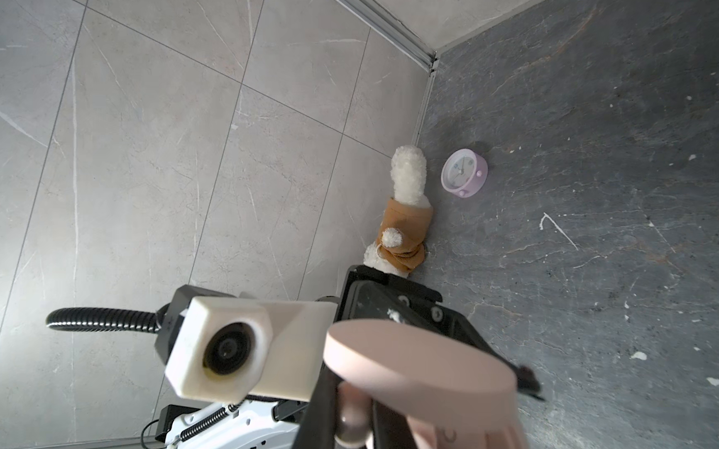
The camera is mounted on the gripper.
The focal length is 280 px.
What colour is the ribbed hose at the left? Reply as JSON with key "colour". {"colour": "black"}
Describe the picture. Robot hardware and a large pale pink object are in front, with a fluffy white toy in a brown covering and a small round lilac item on a grey surface beyond.
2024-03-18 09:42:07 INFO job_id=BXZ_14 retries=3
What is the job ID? The job ID is BXZ_14.
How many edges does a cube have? Twelve edges
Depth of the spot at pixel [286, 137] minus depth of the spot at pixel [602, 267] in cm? 28.3 cm
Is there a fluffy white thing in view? Yes, there is.
